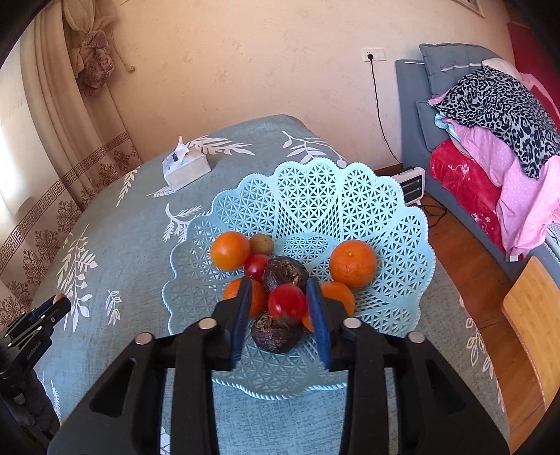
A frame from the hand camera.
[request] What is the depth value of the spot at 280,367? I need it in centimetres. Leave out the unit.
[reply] 12.1
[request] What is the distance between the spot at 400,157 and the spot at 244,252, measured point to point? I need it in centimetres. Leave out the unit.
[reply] 162.1
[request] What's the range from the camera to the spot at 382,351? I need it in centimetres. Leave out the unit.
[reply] 6.3
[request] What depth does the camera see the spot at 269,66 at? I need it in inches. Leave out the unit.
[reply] 35.6
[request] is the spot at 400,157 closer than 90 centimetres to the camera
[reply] No.
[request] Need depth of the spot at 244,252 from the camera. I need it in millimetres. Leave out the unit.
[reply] 184
